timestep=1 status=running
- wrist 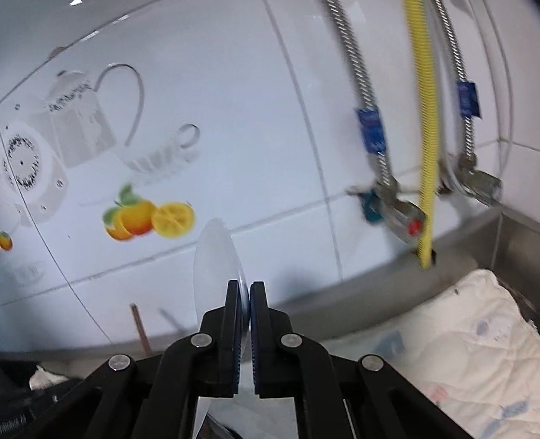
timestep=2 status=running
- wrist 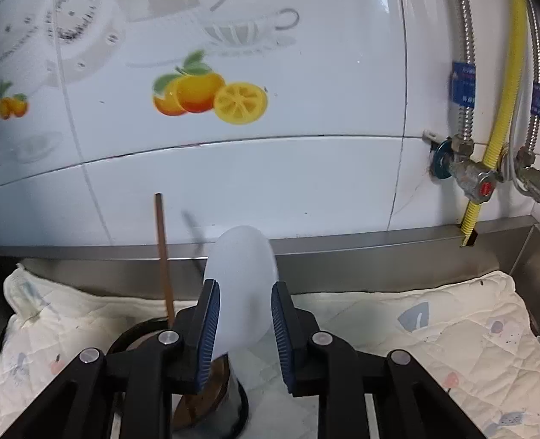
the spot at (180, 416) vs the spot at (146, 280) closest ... the spot at (180, 416)
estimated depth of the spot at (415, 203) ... 26.9 cm
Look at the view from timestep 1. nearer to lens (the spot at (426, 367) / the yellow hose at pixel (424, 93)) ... the yellow hose at pixel (424, 93)
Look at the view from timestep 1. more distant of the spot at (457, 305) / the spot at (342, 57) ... the spot at (457, 305)
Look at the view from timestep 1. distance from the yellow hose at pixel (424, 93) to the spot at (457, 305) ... 28.7 cm
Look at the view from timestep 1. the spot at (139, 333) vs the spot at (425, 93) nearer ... the spot at (425, 93)
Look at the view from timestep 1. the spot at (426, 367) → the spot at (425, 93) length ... 31.7 cm
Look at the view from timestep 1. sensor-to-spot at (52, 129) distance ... 19.0 cm
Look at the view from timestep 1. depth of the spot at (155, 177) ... 23.3 cm
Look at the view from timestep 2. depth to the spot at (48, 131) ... 19.8 cm
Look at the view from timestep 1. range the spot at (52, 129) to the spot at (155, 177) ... 13.2 cm
